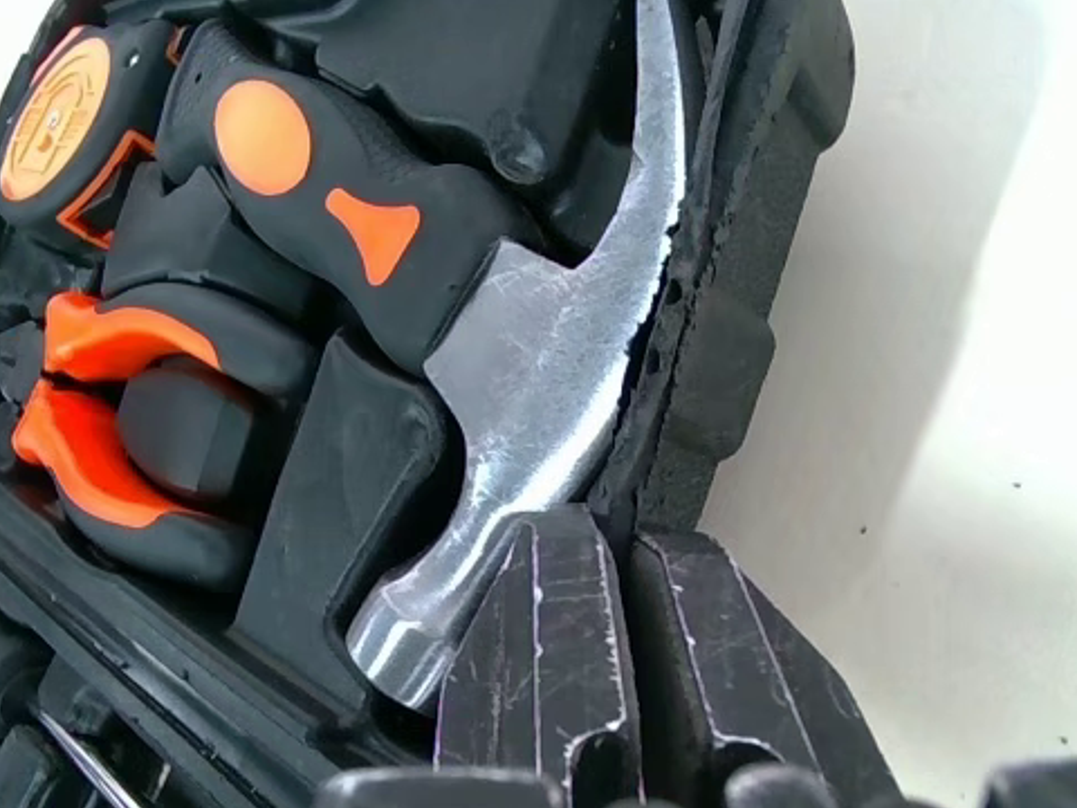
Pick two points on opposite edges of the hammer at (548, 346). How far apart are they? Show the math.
Real span ≈ 7.7 cm
Edges: (364, 672), (683, 108)
Apparent span = sqrt((683 - 364)^2 + (672 - 108)^2) = 648 px
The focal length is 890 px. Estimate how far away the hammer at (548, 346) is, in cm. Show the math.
Depth = focal length * real span / apparent span = 890 * 7.7 / 648 = 10.6 cm
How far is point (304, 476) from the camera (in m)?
0.128
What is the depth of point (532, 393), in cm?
10.5
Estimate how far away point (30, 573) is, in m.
0.163
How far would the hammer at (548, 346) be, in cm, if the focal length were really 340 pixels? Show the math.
Depth = focal length * real span / apparent span = 340 * 7.7 / 648 = 4.0 cm
